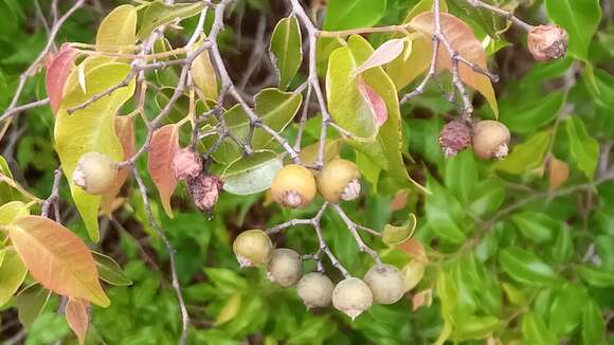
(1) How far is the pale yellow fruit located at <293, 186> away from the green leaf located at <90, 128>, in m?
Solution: 0.067 metres
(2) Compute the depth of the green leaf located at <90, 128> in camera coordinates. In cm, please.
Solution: 35.7 centimetres
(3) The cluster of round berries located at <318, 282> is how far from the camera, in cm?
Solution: 36.2 centimetres
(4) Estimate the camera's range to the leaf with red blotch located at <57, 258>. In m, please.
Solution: 0.355 metres
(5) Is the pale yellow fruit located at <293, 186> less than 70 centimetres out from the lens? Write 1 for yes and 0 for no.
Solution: 1
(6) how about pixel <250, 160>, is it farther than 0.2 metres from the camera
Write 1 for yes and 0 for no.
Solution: 1
